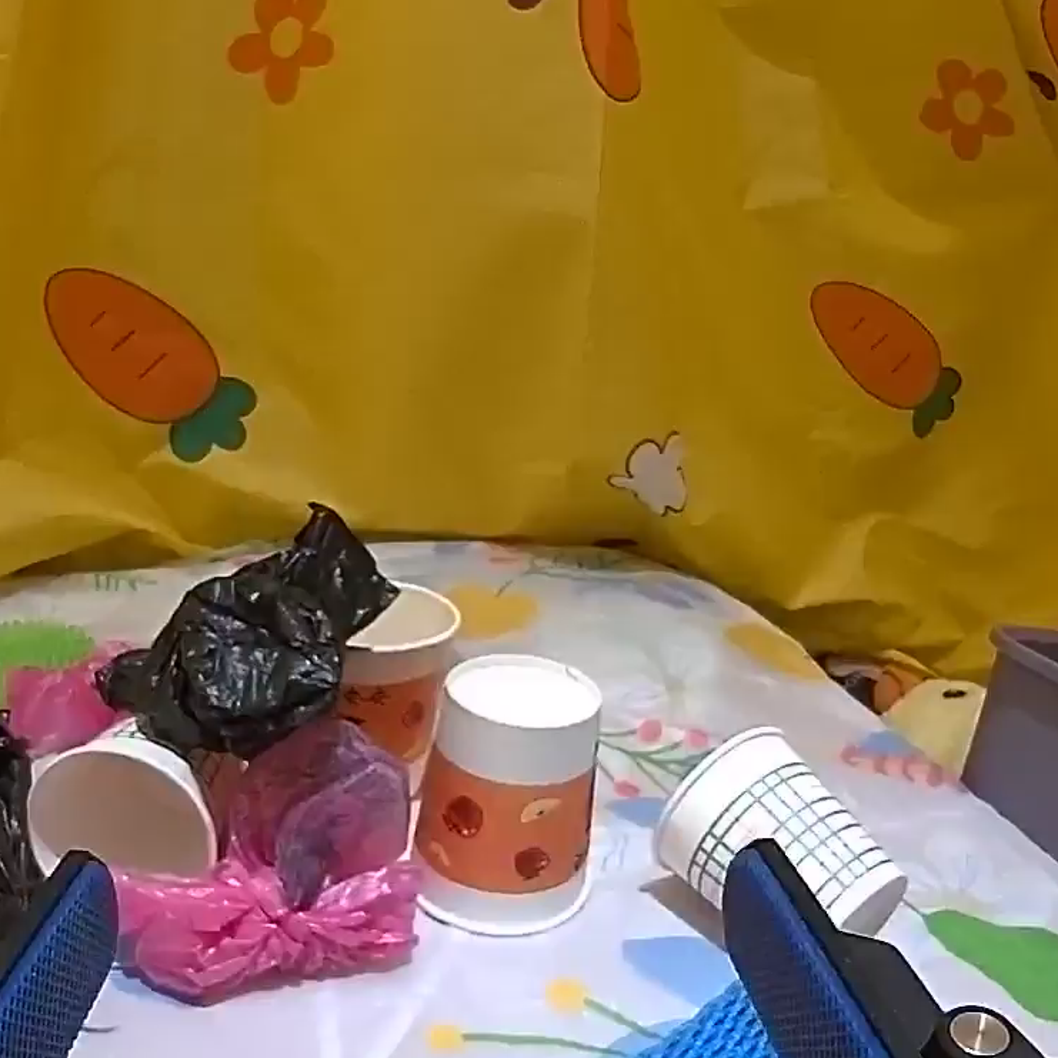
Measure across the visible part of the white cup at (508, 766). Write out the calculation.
Actual span ≈ 9.9 cm
Endpoints: (498, 935), (516, 655)
Apparent span = √((516 − 498)² + (935 − 655)²) = 281 px
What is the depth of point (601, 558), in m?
0.60
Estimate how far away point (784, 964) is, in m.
0.09
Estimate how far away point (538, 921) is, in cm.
29.3
